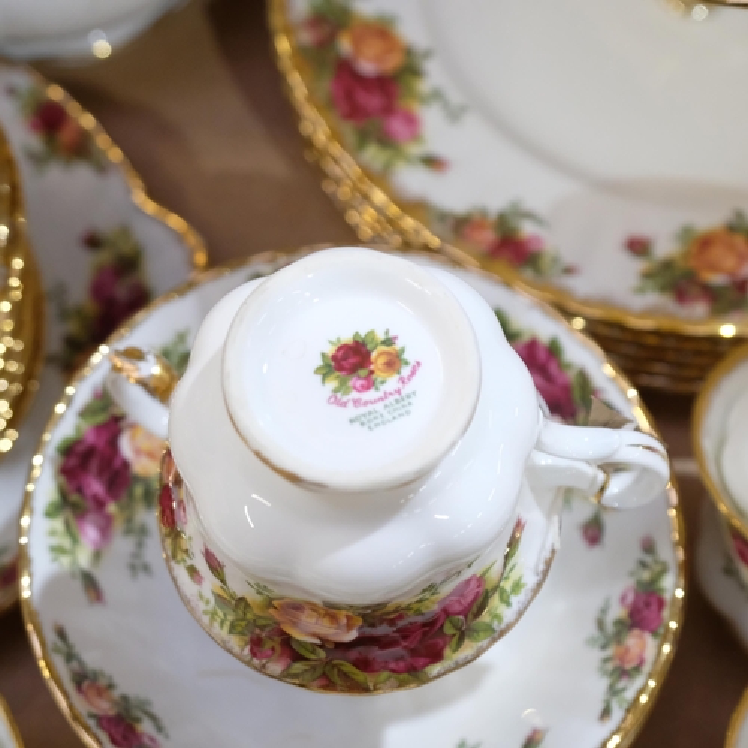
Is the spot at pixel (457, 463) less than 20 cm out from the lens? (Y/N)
N
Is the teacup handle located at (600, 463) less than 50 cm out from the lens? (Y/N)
Y
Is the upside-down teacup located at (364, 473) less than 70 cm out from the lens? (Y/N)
Y
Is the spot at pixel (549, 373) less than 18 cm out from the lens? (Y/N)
N
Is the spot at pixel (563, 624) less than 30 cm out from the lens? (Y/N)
N
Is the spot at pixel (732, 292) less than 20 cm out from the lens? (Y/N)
N
